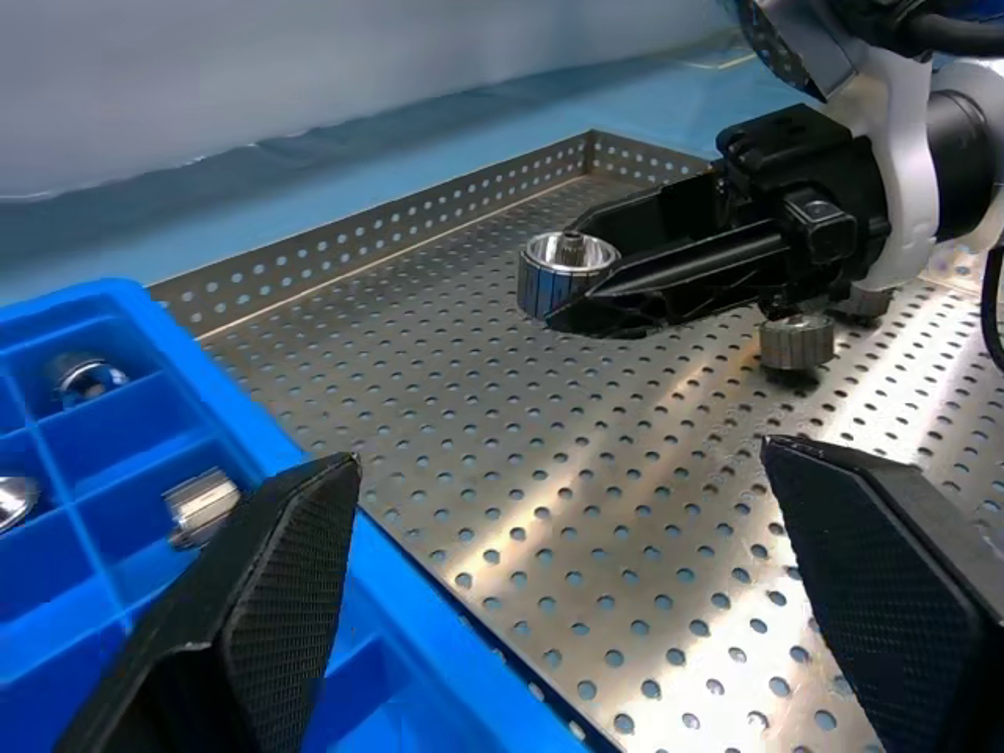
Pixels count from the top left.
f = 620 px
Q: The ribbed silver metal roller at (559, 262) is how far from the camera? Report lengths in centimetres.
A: The ribbed silver metal roller at (559, 262) sits about 19.8 centimetres away.
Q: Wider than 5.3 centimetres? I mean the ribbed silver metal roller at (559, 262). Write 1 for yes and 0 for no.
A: 0
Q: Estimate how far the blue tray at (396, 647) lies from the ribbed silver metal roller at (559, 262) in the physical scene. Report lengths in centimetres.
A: Around 12.3 centimetres, point to point.
